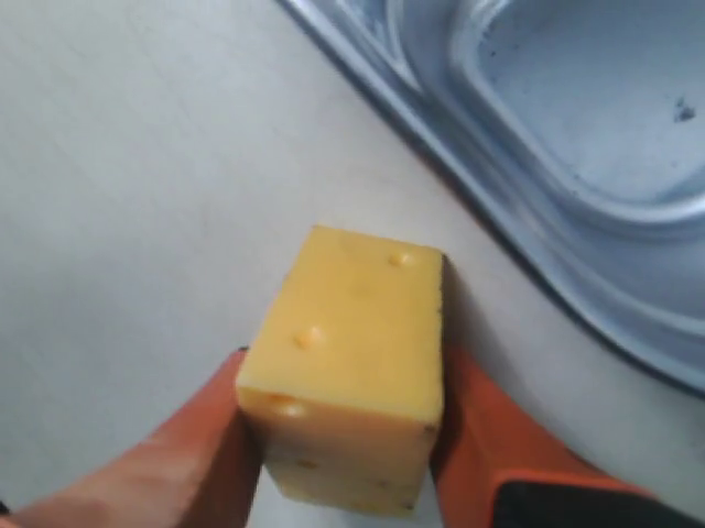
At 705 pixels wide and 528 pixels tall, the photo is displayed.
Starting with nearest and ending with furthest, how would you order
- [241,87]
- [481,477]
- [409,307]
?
[481,477], [409,307], [241,87]

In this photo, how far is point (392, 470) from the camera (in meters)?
0.097

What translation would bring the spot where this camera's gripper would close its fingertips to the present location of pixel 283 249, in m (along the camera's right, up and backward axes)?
(-0.016, 0.030, -0.014)

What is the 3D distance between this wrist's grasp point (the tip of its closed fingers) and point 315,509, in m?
0.047

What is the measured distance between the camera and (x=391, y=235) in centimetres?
12.9

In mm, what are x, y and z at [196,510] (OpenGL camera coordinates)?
(-18, -32, -66)

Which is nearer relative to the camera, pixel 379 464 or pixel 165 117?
pixel 379 464

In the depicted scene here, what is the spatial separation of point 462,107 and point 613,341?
0.205 feet

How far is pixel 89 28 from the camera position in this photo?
13.5cm

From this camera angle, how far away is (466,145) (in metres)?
0.121

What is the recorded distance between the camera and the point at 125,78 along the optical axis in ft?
0.445

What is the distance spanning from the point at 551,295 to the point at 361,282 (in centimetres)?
4.6

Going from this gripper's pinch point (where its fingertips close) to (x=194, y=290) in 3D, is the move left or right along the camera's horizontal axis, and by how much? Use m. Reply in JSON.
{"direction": "left", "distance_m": 0.040}

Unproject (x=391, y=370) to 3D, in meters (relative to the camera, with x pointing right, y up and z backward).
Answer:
(0.007, -0.022, -0.091)

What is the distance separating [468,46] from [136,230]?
0.306 ft

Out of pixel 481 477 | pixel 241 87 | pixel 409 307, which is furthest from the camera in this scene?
pixel 241 87

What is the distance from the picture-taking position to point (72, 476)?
0.158 m

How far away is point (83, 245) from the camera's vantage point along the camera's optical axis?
0.477ft

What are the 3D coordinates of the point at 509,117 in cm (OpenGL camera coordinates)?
(3.4, 2.7, -11.8)

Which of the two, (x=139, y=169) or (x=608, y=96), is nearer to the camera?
(x=608, y=96)

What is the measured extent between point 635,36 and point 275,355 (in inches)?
3.74

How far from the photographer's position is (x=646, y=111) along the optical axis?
113 millimetres

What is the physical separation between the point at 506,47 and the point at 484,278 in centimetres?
5.1

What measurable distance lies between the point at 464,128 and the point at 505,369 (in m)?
0.057

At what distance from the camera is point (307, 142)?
0.129 m

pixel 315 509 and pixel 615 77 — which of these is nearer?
pixel 615 77

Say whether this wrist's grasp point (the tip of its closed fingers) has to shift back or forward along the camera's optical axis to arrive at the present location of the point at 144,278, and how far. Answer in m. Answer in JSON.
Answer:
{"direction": "forward", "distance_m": 0.023}
